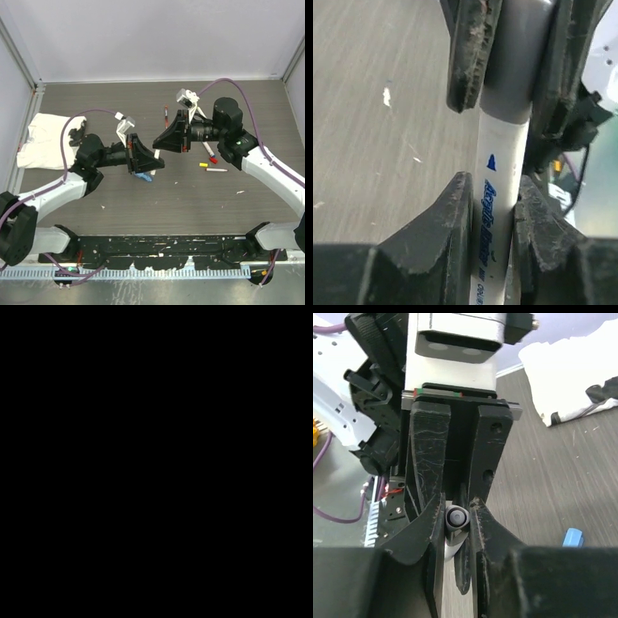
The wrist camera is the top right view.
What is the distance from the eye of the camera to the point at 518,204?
0.107 m

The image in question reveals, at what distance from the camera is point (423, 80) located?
21.48 inches

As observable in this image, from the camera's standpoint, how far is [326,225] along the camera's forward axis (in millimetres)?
363

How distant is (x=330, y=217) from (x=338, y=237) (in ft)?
0.066

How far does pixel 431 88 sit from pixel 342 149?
0.173 m

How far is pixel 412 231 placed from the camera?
0.293ft

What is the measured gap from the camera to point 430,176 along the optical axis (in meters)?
0.458

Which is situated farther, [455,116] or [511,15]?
[455,116]

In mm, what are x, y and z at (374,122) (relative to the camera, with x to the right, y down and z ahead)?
(-100, -34, 459)

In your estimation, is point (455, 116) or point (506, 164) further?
point (455, 116)

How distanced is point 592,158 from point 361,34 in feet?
1.341

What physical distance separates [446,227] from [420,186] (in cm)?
35.5

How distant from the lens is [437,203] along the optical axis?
10.7 centimetres

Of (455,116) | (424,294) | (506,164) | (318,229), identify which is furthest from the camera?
(455,116)

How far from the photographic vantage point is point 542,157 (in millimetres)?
517

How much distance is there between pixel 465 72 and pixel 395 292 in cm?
4.6

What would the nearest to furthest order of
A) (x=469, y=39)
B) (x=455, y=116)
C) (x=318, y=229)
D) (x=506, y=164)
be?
(x=469, y=39)
(x=506, y=164)
(x=318, y=229)
(x=455, y=116)

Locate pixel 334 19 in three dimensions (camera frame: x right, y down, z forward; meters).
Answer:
(-0.166, -0.170, 0.519)

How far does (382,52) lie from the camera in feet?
1.759

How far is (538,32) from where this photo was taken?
81 millimetres

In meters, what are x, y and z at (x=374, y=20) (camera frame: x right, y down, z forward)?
(-0.126, -0.184, 0.565)

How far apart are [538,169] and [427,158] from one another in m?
0.154

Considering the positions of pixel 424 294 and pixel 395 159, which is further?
pixel 395 159
